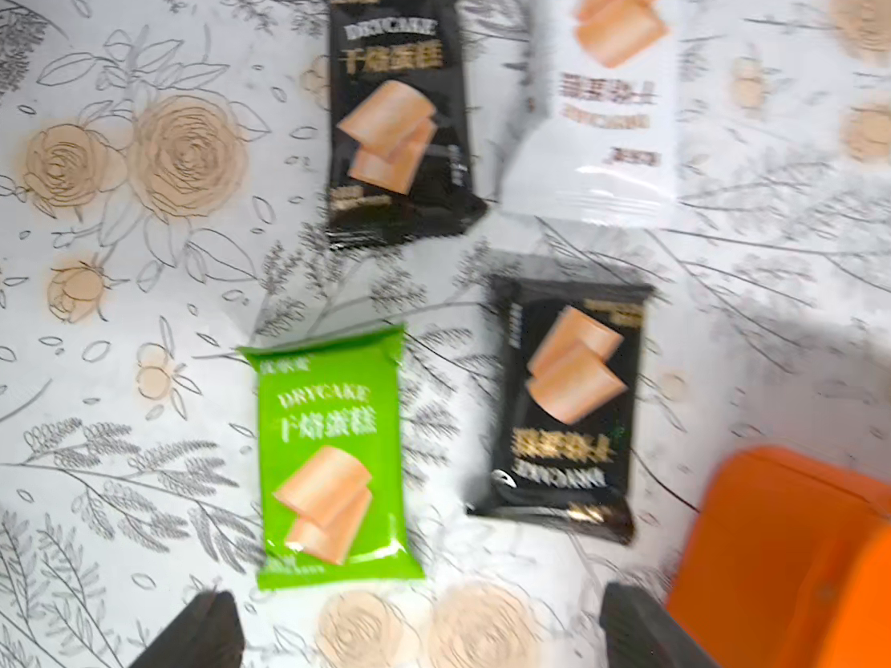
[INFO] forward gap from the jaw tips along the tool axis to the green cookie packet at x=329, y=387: 0.077 m
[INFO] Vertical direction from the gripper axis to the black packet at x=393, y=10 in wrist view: Up
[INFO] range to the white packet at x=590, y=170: 0.172 m
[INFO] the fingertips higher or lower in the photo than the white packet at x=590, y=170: Lower
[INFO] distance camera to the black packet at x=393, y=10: 0.169 m
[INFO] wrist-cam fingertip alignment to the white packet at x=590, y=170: Right 0.057 m, up 0.046 m
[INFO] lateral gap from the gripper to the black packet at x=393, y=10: Left 0.005 m
